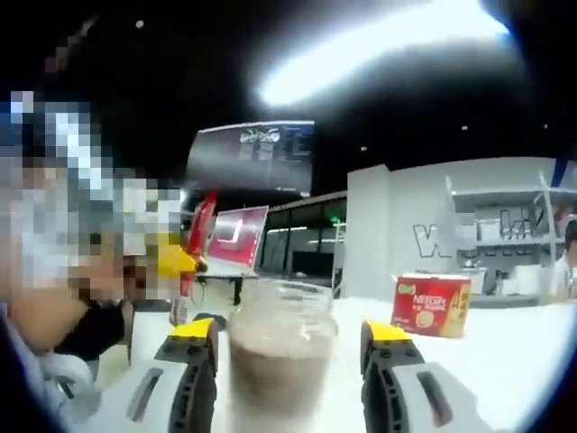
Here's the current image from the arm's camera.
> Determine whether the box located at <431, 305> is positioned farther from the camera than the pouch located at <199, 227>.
yes
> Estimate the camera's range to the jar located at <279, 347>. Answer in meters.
0.084
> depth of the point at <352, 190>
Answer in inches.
115.5
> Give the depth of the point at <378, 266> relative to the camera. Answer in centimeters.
241.0
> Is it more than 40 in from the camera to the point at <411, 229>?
yes
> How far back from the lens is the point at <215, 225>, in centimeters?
85.8
